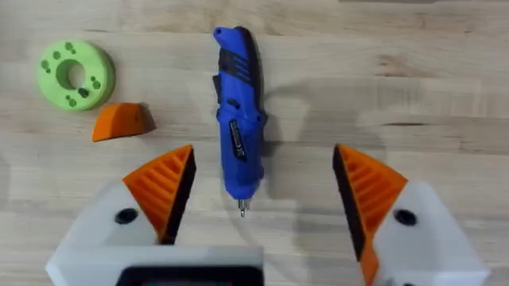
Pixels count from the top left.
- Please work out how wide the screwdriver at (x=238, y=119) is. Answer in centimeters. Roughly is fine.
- 6 centimeters, roughly.
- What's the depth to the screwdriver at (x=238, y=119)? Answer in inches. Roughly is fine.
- 13 inches, roughly.
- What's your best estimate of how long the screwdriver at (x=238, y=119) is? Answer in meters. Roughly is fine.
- I'd say 0.20 meters.
